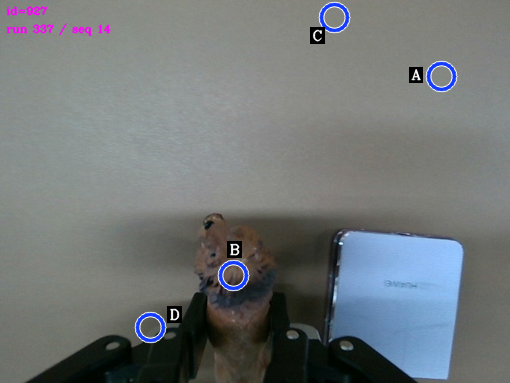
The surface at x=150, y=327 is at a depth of 18.3 centimetres.
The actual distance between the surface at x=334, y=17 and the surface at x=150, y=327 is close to 21.5 centimetres.
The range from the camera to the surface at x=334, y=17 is 18.4 centimetres.
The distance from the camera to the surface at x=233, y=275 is 11.9 centimetres.
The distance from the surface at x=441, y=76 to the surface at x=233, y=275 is 17.8 centimetres.
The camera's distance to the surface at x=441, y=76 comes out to 19.1 centimetres.
